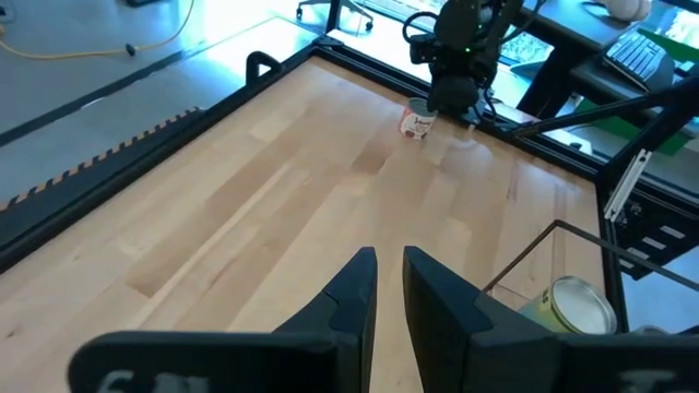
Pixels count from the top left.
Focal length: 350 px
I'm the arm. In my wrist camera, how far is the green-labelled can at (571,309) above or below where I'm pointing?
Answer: Down by 0.171m
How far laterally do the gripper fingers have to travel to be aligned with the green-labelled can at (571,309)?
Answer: Right by 0.212m
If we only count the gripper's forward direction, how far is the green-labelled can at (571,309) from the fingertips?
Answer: Approx. 0.201m
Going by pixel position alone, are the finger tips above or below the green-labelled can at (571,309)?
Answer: Above
